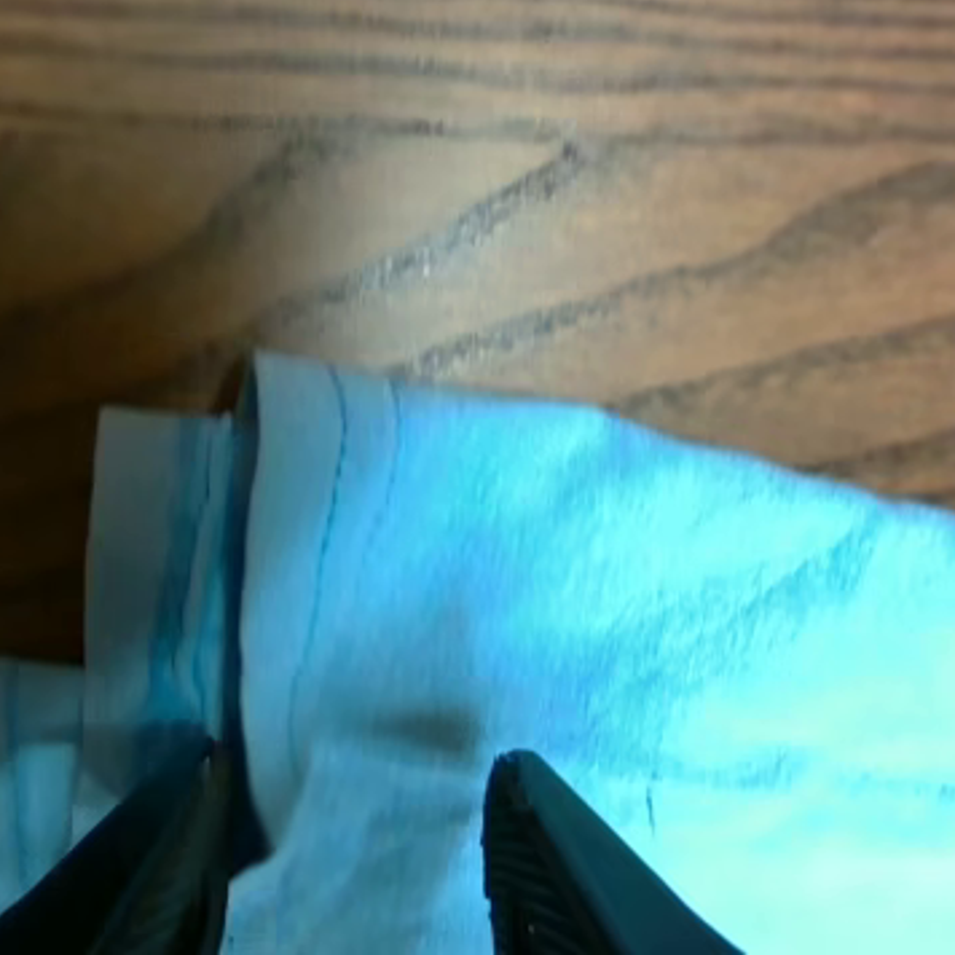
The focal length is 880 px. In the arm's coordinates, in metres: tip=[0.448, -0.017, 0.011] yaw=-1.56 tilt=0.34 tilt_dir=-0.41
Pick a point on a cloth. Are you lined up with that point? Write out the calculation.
Cloth: at (859, 696)
Going straight down, the gripper lands at: (343, 735)
Offset right in the picture ≈ 0.070 m
Offset up in the picture ≈ 0.001 m
Picture right, in the arm's axes = (cos(yaw), sin(yaw)) = (cos(-1.56), sin(-1.56)) = (0.011, -1.000)
Picture up, in the arm's axes = (-sin(yaw), cos(yaw)) = (1.000, 0.011)
Move = offset right × picture right + offset up × picture up = 0.070 × (0.011, -1.000) + 0.001 × (1.000, 0.011) = (0.002, -0.070) m
Target = tip + move = (0.448, -0.017) + (0.002, -0.070) = (0.450, -0.087) m
Distance to move = √(0.002² + (-0.070)²) = 0.070 m
Lined up (within 0.02 m)? 0.070 ≥ 0.02, so no
